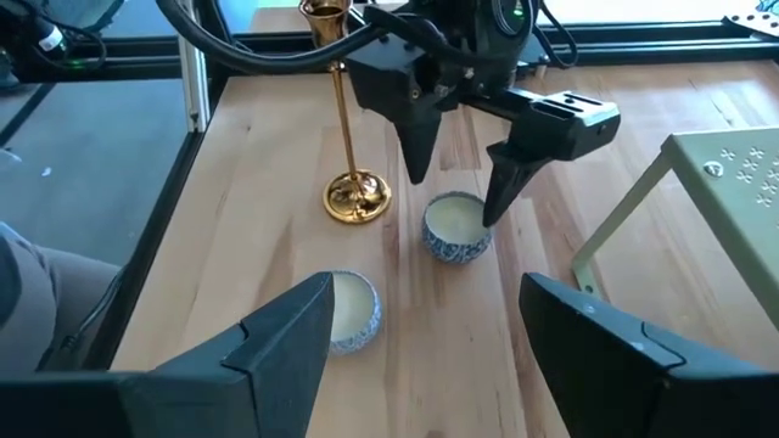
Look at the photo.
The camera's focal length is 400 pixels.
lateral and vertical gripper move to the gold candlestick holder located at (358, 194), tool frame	left: 0.050 m, down: 0.056 m
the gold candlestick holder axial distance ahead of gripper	0.273 m
